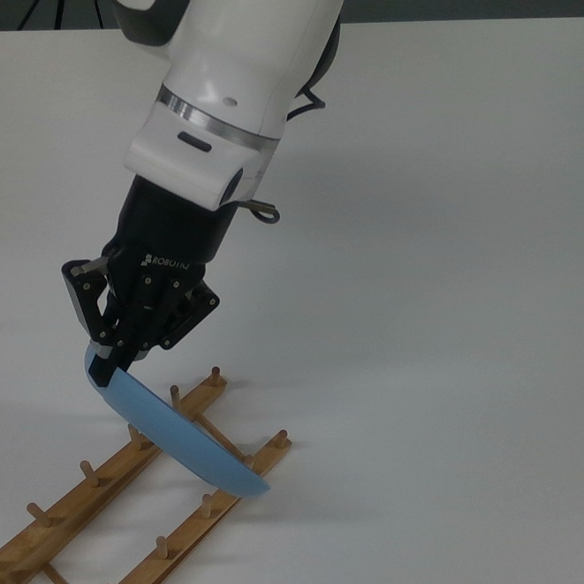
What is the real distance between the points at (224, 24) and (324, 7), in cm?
6.2
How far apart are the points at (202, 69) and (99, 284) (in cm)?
16.2
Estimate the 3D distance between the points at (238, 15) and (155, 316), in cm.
21.8
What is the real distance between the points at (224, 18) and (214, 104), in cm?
5.2
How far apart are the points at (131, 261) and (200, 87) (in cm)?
12.9
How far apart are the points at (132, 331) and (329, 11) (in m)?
0.26
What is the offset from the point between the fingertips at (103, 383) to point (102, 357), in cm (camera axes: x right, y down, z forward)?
0.2, -2.1, -2.1
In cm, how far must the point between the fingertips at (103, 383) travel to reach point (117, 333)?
5.4
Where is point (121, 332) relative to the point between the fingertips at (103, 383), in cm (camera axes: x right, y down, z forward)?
1.9, -4.0, -3.4
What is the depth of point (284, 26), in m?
0.47
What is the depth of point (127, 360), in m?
0.59
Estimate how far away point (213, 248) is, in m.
0.55
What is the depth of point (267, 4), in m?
0.47
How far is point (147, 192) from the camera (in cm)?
52.5
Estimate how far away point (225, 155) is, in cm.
47.1
